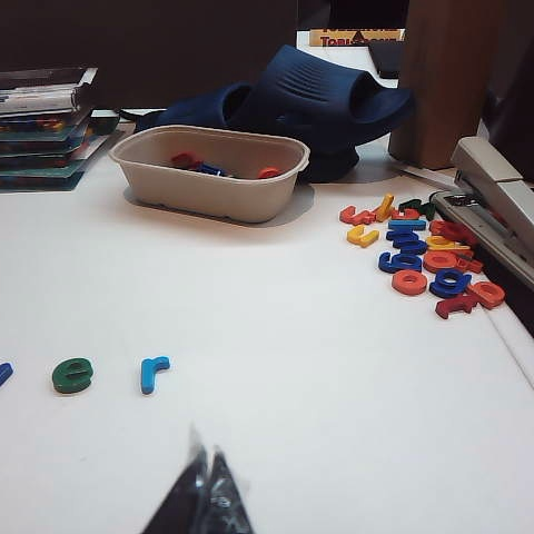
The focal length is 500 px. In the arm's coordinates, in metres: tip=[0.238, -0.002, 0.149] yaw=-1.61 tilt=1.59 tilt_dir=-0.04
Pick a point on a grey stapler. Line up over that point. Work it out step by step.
Grey stapler: pixel (516, 217)
Spot straight below the gripper: below the picture
Error right in the picture ≈ 0.193 m
Error up in the picture ≈ 0.286 m
Picture right, in the arm's axes = (cos(yaw), sin(yaw)) = (cos(-1.61), sin(-1.61)) = (-0.039, -0.999)
Picture up, in the arm's axes = (-sin(yaw), cos(yaw)) = (0.999, -0.039)
Move = error right × picture right + error up × picture up = 0.193 × (-0.039, -0.999) + 0.286 × (0.999, -0.039) = (0.278, -0.204) m
New position = tip + move = (0.238, -0.002) + (0.278, -0.204) = (0.516, -0.206) m
Length of the move = √(0.278² + (-0.204)²) = 0.345 m
Lined up before the move (within 0.02 m)? 0.345 ≥ 0.02, so no
